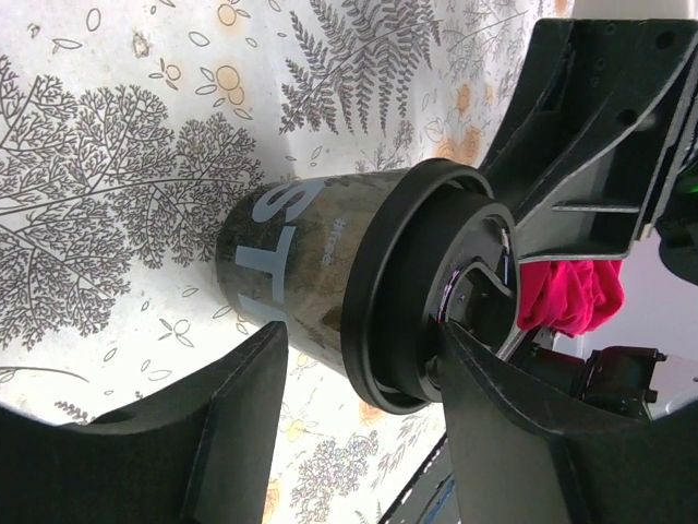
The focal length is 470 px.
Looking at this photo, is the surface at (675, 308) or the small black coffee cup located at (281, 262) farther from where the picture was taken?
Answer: The surface at (675, 308).
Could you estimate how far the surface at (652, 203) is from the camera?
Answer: 21.4 cm.
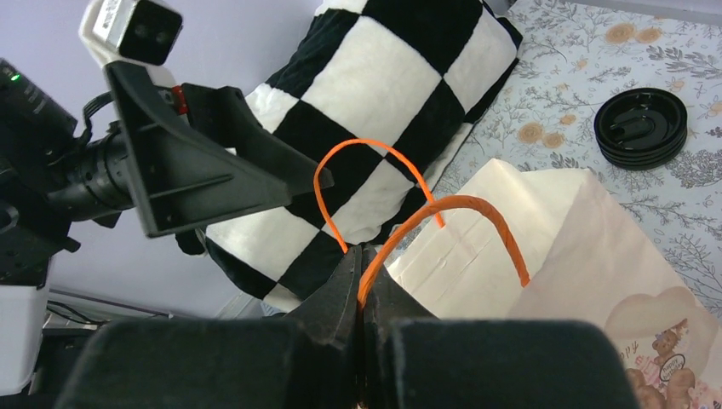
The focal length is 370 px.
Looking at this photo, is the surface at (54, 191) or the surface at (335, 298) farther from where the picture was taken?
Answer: The surface at (54, 191).
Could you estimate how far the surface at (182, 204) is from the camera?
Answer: 21.7 cm.
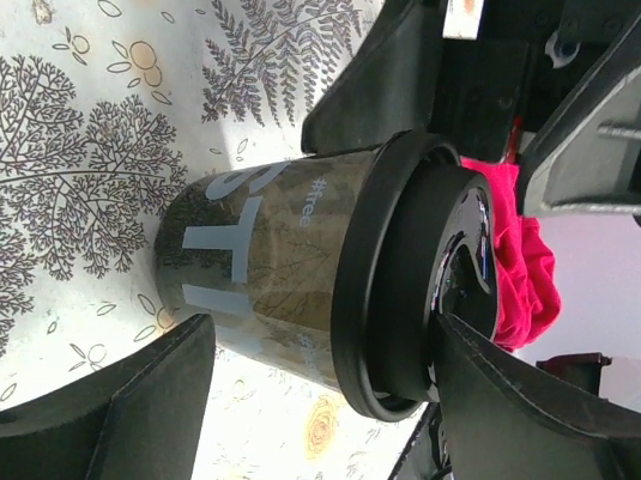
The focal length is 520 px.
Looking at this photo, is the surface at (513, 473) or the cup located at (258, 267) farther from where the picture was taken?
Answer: The cup located at (258, 267).
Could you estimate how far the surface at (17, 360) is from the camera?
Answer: 15.1 cm.
